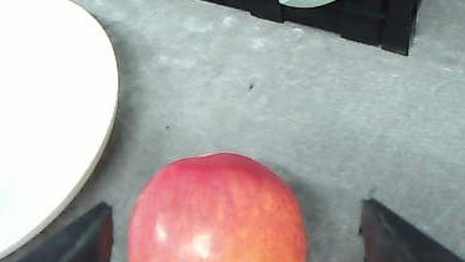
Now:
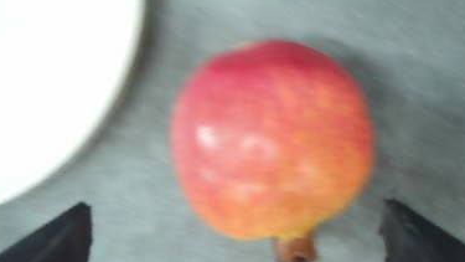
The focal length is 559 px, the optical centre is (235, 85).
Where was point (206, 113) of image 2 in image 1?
[166, 202]
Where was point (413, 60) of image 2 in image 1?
[347, 192]
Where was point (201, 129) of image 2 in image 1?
[159, 216]
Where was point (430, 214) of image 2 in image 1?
out of view
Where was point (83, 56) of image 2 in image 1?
[53, 154]
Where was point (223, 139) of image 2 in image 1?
[178, 226]
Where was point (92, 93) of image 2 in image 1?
[54, 189]
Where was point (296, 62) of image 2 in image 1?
[249, 171]
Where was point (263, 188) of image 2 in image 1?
out of view
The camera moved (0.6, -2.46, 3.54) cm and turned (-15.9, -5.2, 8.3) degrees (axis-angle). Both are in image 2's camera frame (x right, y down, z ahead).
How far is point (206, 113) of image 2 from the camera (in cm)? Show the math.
Match in image 1: (166, 202)
Lens distortion: small
With the camera's turn undone = (166, 202) rotated by (15.9, 5.2, -8.3) degrees = (224, 50)
Shift in y = 50 - 113 = -63 px
Pixels from centre = 50 - 85 = -35 px
Depth = (focal length * move down - pixels from centre * move ahead) / shift = (559 * (-2.46) - (-35) * 3.54) / (-63) = (-1375.14 - (-123.9)) / (-63) = -1251.24 / (-63) = 19.9 cm
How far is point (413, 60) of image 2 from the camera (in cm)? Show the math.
Match in image 1: (347, 192)
Lens distortion: small
With the camera's turn undone = (347, 192) rotated by (15.9, 5.2, -8.3) degrees = (403, 15)
Shift in y = 15 - 60 = -45 px
Pixels from centre = 15 - 85 = -70 px
Depth = (focal length * move down - pixels from centre * move ahead) / shift = (559 * (-2.46) - (-70) * 3.54) / (-45) = (-1375.14 - (-247.8)) / (-45) = -1127.34 / (-45) = 25.1 cm
